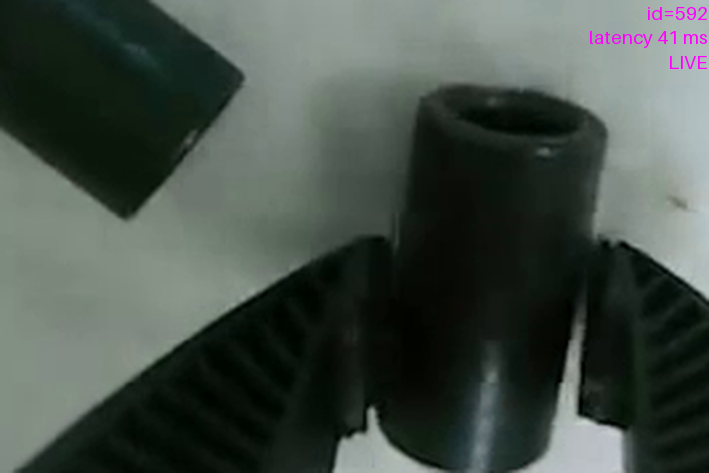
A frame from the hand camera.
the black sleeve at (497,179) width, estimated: 19 millimeters
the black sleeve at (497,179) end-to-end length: 40 millimeters
